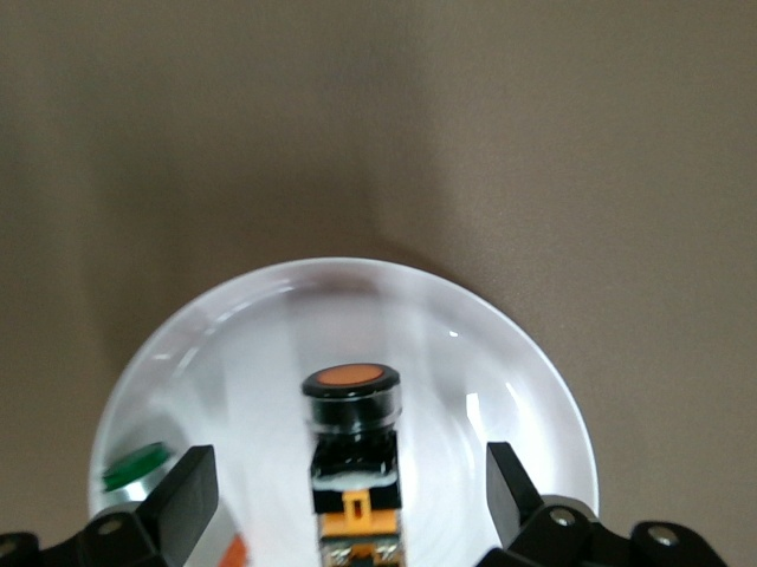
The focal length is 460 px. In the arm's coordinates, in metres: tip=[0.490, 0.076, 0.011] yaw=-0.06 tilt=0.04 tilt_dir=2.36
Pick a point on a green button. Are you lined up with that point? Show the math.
Green button: at (146, 460)
Where the gripper would land: (351, 451)
Error right in the picture ≈ -0.070 m
Error up in the picture ≈ 0.002 m
Picture right, in the arm's axes = (cos(yaw), sin(yaw)) = (cos(-0.06), sin(-0.06)) = (0.998, -0.060)
Picture up, in the arm's axes = (-sin(yaw), cos(yaw)) = (0.060, 0.998)
Move = error right × picture right + error up × picture up = -0.070 × (0.998, -0.060) + 0.002 × (0.060, 0.998) = (-0.070, 0.006) m
New position = tip + move = (0.490, 0.076) + (-0.070, 0.006) = (0.420, 0.082) m
Distance to move = √((-0.070)² + 0.006²) = 0.070 m
Lined up (within 0.02 m)? 0.070 ≥ 0.02, so no
